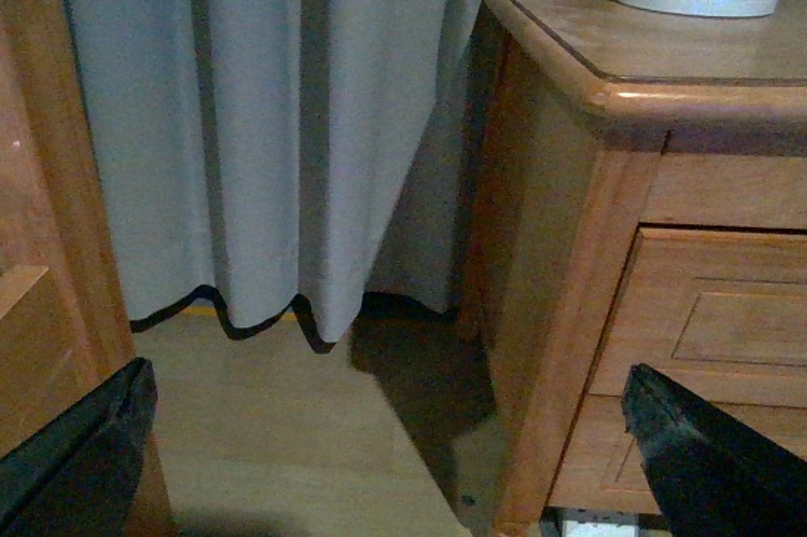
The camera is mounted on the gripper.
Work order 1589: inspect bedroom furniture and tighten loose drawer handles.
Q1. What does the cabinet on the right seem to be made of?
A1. It seems to be made of wood.

Q2. In the left-right direction, how far is the nightstand near (601, 164) from the fingers? (Unit: centimeters)
A2. 15.3 to the right

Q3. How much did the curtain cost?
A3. The photo can't tell.

Q4. How far must you still advance to be level with the nightstand near (601, 164)? (Unit: centimeters) Number only.
A4. 25.9

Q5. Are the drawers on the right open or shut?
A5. The drawers are shut.

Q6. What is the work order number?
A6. Work order 1589.

